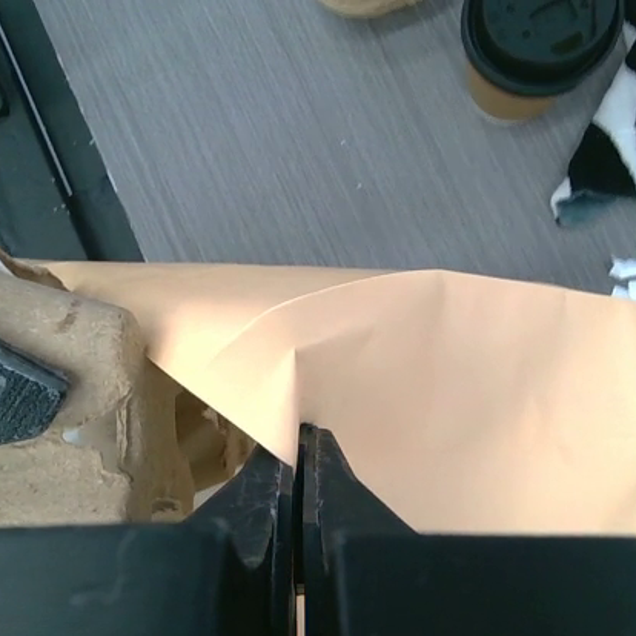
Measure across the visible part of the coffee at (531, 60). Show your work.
Actual span ≈ 7.4 cm
Endpoints: (469, 60), (602, 60)
Apparent span = 602 − 469 = 133 px
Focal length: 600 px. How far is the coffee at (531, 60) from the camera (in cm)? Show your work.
Depth = focal length × actual span ÷ apparent span = 600 × 7.4 ÷ 133 = 33.4 cm
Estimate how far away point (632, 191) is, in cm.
39.7
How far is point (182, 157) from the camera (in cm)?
45.9
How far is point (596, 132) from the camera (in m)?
0.407
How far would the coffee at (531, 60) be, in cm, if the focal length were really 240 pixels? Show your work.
Depth = focal length × actual span ÷ apparent span = 240 × 7.4 ÷ 133 = 13.4 cm
